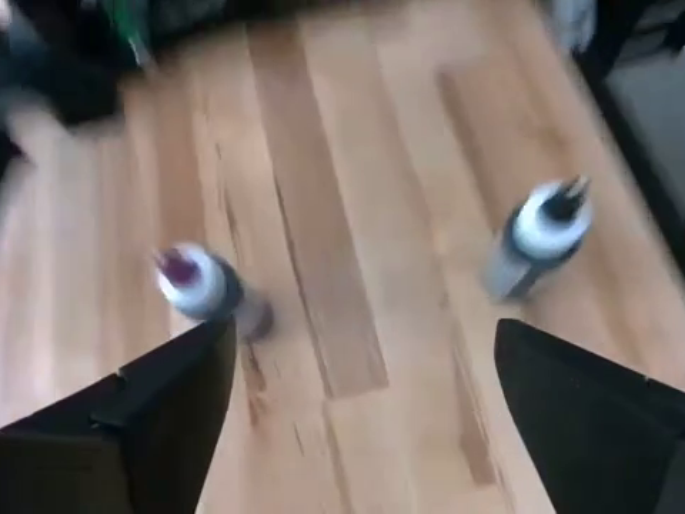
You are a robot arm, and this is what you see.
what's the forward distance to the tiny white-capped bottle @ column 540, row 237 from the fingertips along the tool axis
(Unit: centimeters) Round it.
About 10 centimeters along the axis.
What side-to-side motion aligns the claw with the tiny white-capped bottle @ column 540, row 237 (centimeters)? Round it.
Something like 8 centimeters to the right.
